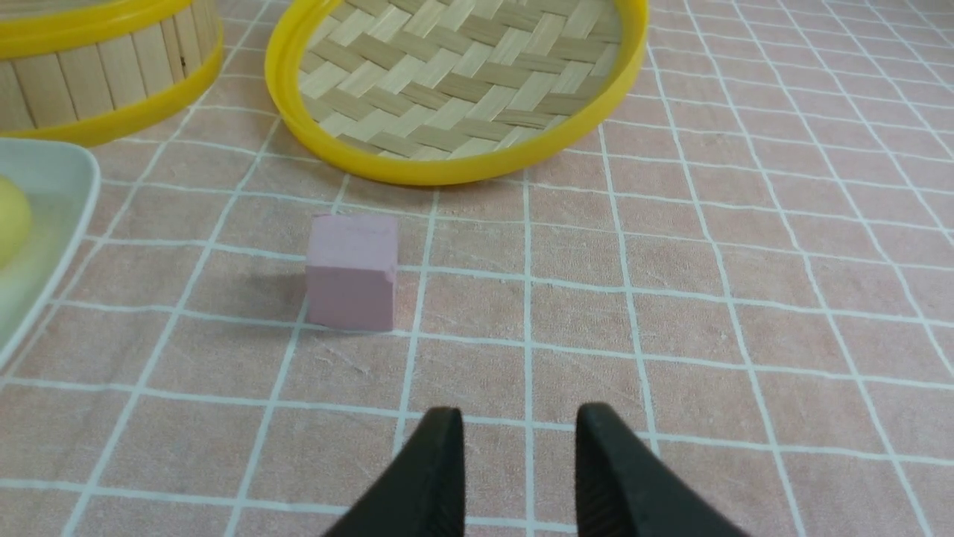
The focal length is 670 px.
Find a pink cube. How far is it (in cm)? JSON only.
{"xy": [352, 243], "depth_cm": 26.6}
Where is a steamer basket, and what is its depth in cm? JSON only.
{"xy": [435, 92], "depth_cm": 40.2}
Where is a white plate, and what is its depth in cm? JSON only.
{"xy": [51, 168], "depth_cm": 30.4}
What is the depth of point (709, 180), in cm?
39.1
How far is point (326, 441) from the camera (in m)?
0.241
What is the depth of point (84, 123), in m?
0.344
